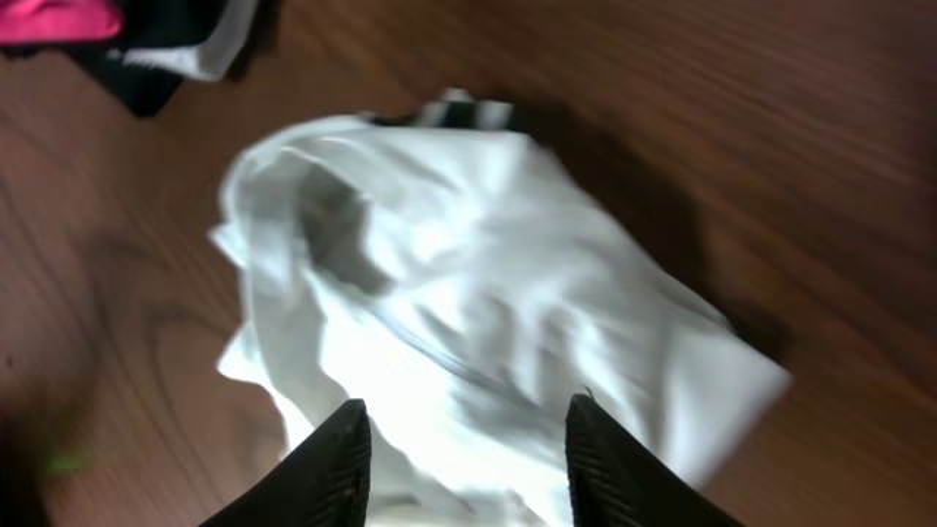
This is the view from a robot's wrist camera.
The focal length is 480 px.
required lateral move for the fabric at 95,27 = left
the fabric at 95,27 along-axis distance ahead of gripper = 240 millimetres
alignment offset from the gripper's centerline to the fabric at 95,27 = left 222 millimetres, then up 82 millimetres
